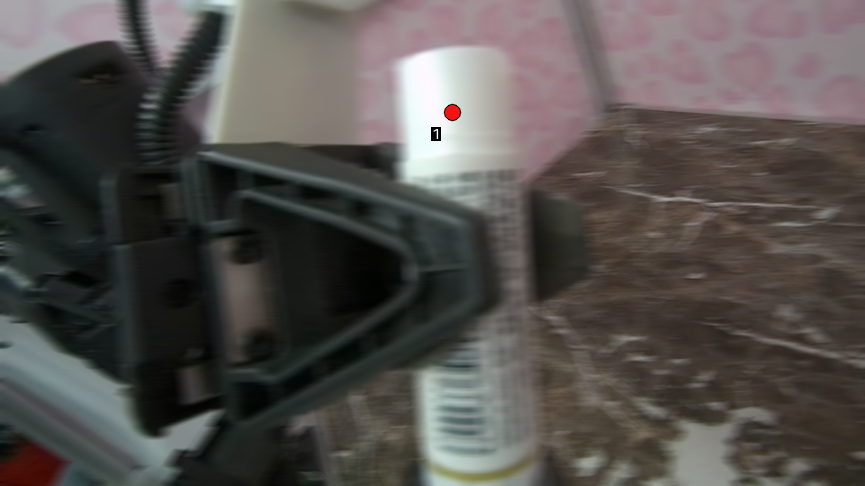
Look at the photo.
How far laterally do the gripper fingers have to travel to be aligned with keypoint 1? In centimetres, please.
Left: 0.4cm
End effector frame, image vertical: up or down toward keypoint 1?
Up
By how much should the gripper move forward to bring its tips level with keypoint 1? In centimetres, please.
1.5cm
